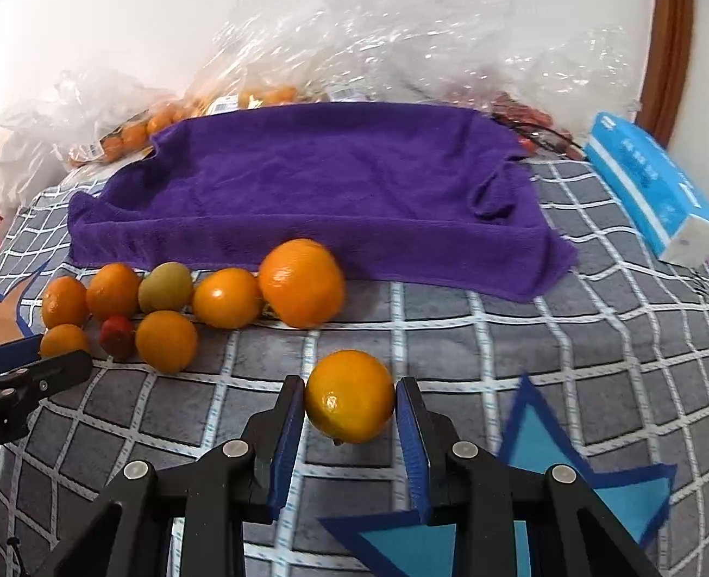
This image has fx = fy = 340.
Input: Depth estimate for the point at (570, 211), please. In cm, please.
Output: About 22.8cm.
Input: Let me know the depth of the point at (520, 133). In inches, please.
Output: The camera is 11.6in from the point at (520, 133).
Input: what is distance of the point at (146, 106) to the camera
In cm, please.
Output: 34.8cm or so.
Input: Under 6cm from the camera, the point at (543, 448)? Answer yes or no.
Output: no
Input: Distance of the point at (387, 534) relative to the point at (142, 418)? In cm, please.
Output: It's about 12.5cm.
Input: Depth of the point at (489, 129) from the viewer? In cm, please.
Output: It's about 26.3cm away.
